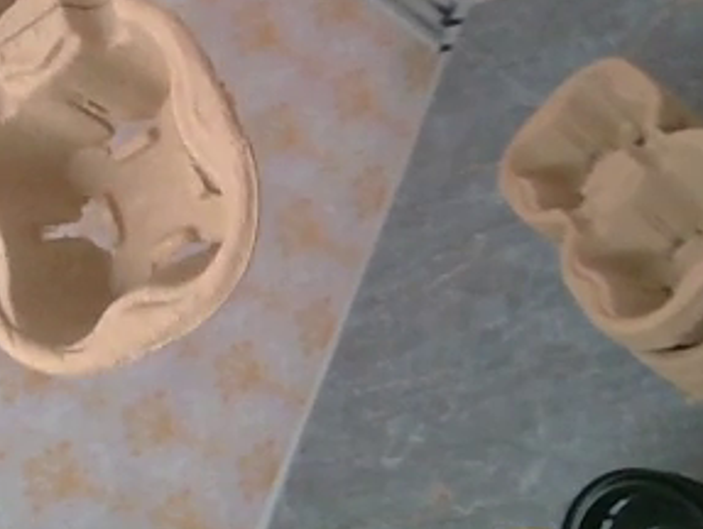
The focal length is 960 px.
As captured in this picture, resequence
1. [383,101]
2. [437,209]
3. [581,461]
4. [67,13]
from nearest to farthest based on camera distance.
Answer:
1. [67,13]
2. [581,461]
3. [437,209]
4. [383,101]

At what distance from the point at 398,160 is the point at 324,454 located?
1.055 ft

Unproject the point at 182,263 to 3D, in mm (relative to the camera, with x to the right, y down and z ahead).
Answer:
(-54, -1, 299)

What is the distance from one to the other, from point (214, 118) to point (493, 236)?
0.495 meters

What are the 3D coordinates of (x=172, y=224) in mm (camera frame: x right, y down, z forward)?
(-59, -13, 311)

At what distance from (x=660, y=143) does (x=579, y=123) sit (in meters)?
0.105

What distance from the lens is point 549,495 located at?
1.972 feet

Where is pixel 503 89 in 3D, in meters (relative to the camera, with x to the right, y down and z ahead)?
(0.124, -0.147, 0.807)

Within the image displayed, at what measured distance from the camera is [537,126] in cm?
60.6

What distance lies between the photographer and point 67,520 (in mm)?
774

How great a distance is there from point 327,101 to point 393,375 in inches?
11.45

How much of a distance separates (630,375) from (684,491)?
0.458 feet

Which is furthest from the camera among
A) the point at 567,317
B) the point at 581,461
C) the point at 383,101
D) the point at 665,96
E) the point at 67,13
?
the point at 383,101

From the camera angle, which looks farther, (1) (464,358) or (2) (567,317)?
(1) (464,358)

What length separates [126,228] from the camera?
31.8 centimetres

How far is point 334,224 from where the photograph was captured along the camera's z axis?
0.920m

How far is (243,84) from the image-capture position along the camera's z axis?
0.855 meters

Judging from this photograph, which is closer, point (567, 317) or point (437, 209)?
point (567, 317)

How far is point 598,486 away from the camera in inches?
19.34

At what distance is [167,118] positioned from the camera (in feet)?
1.019

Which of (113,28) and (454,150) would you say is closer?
(113,28)

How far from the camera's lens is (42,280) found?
301mm

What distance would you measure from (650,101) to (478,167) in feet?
0.826
